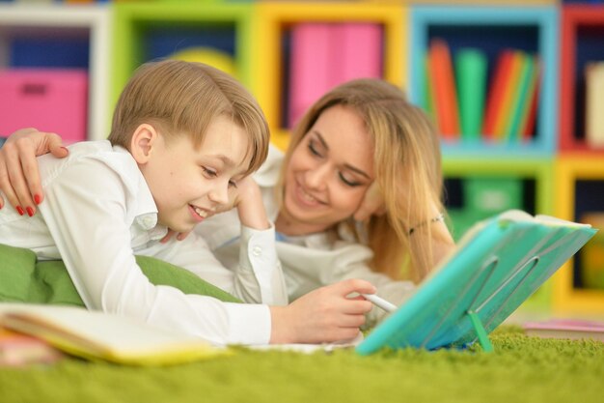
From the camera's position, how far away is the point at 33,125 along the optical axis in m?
2.77

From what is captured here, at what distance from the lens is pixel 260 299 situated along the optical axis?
56.0 inches

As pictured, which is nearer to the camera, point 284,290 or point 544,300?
point 284,290

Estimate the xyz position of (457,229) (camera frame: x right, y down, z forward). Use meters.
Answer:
(0.53, 0.10, 2.79)

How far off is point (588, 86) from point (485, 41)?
19.3 inches

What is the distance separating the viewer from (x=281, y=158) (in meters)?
1.78

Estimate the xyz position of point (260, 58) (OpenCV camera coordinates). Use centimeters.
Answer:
(-15, -50, 287)

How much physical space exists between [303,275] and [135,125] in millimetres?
589

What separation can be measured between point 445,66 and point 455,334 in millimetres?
1843

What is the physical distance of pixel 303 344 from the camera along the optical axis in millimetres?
1067

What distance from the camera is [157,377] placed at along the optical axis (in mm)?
716

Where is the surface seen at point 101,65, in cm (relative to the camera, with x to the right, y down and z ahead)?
(-69, -47, 284)

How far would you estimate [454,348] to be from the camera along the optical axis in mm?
1106

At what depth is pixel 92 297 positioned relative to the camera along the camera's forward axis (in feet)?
3.47

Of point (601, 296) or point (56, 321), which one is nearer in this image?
point (56, 321)

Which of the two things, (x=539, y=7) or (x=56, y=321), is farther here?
(x=539, y=7)

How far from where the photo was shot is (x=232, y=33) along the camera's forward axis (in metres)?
3.23

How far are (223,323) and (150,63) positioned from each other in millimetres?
519

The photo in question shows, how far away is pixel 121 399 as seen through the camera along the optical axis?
636 millimetres

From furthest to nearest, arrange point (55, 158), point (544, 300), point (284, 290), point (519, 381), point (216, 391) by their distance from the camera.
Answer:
point (544, 300)
point (284, 290)
point (55, 158)
point (519, 381)
point (216, 391)

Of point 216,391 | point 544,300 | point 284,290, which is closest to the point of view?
point 216,391

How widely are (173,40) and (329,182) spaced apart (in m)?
1.83

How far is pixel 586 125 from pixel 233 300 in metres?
2.02
